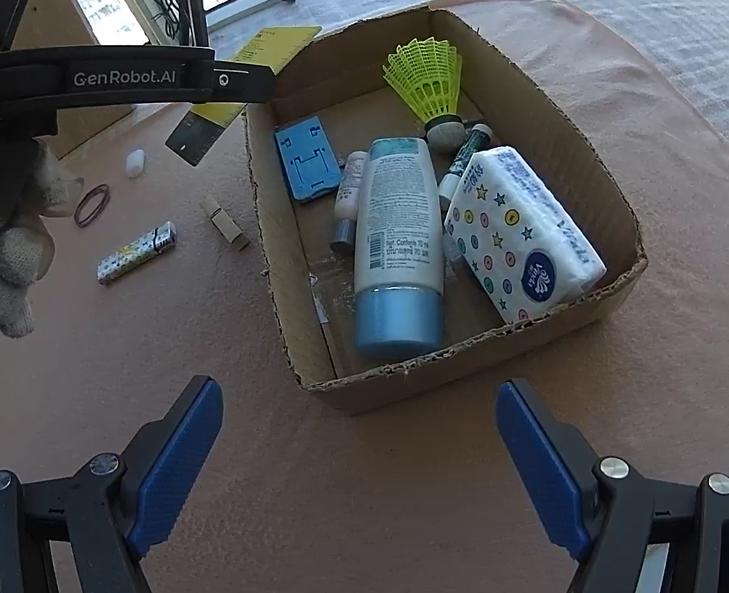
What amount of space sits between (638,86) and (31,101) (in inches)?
15.96

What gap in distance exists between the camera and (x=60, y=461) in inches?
9.42

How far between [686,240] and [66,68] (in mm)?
323

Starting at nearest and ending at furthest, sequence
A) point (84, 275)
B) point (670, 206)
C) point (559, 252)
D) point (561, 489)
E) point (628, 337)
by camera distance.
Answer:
point (561, 489), point (559, 252), point (628, 337), point (670, 206), point (84, 275)

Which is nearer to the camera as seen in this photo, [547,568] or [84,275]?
[547,568]

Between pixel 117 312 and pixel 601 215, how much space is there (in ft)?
1.116

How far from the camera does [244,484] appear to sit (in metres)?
0.209

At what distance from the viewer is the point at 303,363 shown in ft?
0.582

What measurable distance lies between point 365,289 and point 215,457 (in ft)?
0.440

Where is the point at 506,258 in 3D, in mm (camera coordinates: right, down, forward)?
(61, -16, 169)

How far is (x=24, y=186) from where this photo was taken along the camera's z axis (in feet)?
0.358

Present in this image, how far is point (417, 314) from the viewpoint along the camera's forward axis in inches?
7.64

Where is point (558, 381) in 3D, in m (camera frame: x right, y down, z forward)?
(0.102, 0.046, 0.197)

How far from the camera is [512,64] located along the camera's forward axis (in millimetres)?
214

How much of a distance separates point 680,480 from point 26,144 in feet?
1.079

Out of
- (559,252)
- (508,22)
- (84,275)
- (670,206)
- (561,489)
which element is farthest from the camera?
(508,22)

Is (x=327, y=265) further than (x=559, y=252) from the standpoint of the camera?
Yes

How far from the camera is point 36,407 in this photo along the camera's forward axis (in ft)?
0.875

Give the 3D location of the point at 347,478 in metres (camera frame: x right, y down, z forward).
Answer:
(-0.009, 0.096, 0.201)

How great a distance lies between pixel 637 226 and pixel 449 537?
17.2 centimetres

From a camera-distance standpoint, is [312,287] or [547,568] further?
[312,287]

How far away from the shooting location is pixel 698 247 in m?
0.203

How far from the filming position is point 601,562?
0.048 m
